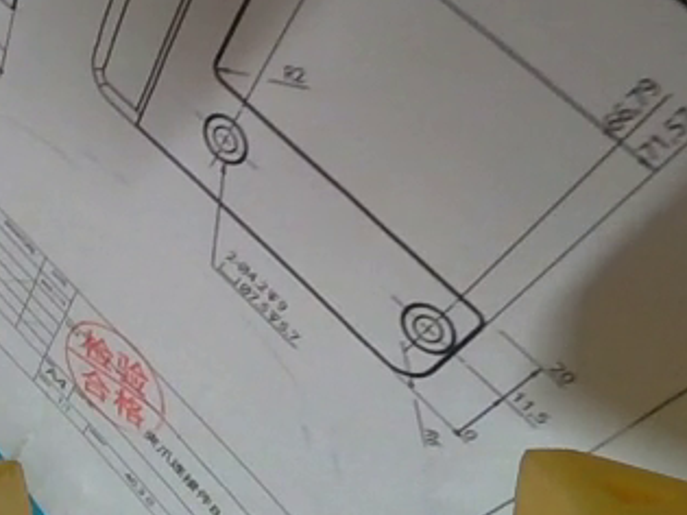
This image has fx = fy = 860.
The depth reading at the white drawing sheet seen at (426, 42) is 0.094 m.
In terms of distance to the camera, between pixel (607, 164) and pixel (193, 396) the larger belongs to pixel (193, 396).
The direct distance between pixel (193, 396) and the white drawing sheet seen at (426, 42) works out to 0.080 m.
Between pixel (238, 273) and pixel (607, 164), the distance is 0.058 m.
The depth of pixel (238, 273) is 0.128 m.
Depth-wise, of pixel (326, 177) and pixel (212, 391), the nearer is pixel (326, 177).
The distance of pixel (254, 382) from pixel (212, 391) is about 0.011 m.
